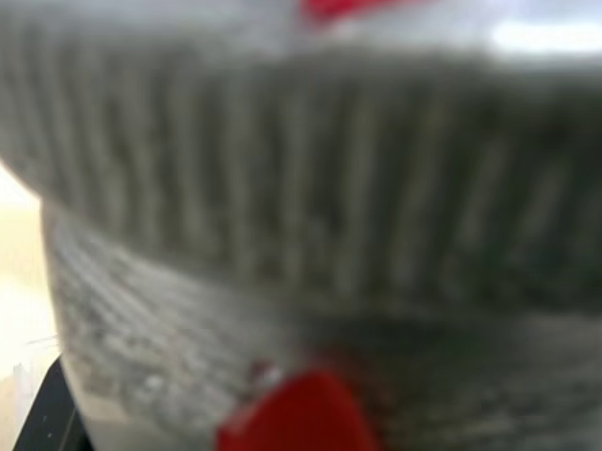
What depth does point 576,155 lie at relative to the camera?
0.089 meters

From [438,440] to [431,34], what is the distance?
0.066m

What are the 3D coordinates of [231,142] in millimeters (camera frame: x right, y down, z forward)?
(-13, -15, 96)

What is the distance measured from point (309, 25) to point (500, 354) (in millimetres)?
65

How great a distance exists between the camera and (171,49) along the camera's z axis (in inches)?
3.86

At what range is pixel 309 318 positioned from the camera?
0.069m

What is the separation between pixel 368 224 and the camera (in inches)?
3.71

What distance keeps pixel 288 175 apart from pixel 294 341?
0.036 meters

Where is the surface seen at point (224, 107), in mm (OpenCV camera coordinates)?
(-14, -21, 96)

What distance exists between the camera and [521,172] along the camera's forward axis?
0.090m

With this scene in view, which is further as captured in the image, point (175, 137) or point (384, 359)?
point (175, 137)

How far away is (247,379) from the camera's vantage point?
68 mm

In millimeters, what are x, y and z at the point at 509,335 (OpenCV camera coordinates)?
(27, 14, 71)

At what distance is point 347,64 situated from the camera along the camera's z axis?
91 millimetres

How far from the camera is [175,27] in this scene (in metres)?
0.099

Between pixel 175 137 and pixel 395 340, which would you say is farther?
pixel 175 137

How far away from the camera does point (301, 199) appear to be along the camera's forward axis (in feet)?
0.313

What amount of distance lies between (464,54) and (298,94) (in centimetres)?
2.8

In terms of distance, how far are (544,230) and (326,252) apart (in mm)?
36

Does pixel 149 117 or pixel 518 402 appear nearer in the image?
pixel 518 402
